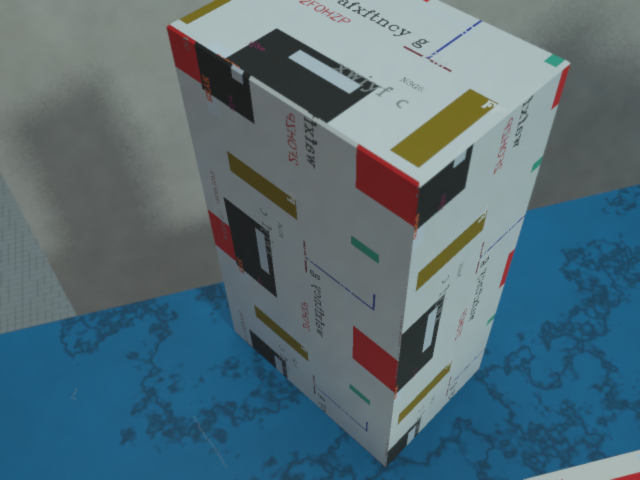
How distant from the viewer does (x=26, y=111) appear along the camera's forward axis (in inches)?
21.44

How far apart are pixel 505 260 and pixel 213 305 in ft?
0.493

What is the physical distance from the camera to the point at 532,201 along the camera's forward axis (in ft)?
2.676

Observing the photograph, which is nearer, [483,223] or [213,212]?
[483,223]

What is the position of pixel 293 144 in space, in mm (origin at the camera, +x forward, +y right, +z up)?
(186, -7, 25)

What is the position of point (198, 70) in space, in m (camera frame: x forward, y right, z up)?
(0.201, -0.035, 0.049)

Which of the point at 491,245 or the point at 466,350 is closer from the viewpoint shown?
the point at 491,245

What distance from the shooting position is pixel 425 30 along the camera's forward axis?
0.193 m

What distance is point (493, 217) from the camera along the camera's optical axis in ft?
0.679

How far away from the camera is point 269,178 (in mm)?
208

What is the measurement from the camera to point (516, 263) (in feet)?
1.137

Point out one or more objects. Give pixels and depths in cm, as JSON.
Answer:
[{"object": "box", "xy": [365, 190], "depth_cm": 17.3}]

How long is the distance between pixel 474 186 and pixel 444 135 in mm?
22

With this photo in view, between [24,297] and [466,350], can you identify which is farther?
[24,297]

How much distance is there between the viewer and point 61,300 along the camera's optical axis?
1.373 meters

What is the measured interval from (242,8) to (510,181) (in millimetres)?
92

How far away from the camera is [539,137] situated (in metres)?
0.198

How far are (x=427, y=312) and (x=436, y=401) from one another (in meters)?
0.086
